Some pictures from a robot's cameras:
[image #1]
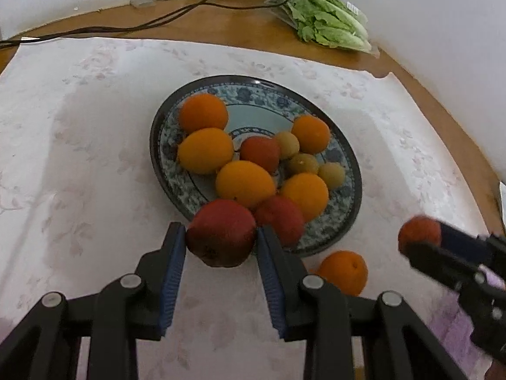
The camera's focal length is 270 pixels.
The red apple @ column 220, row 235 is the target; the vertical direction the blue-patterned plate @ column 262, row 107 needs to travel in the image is down.
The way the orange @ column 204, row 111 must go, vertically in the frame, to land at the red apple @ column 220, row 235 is down.
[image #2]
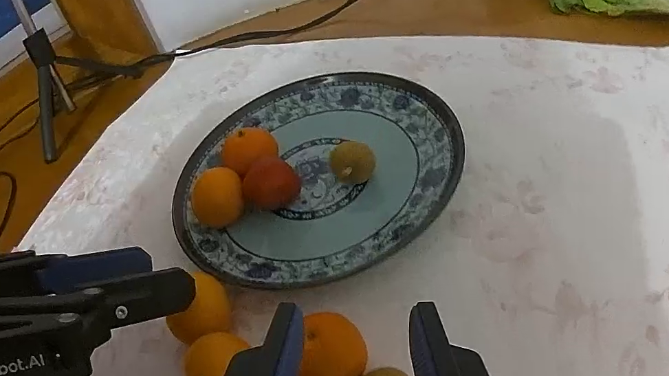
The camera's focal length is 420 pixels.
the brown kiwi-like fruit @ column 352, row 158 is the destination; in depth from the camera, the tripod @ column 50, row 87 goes closer
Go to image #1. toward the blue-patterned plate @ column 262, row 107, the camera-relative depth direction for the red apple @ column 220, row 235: farther
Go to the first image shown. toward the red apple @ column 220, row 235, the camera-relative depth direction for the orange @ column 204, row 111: closer
